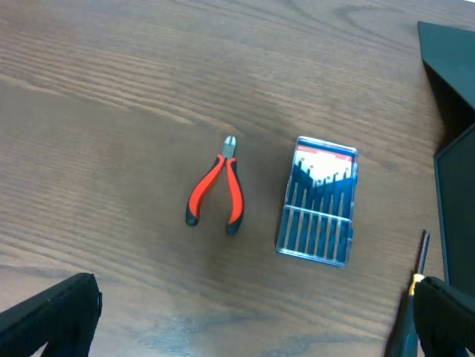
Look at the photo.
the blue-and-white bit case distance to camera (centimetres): 33.4
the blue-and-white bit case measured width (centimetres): 7.3
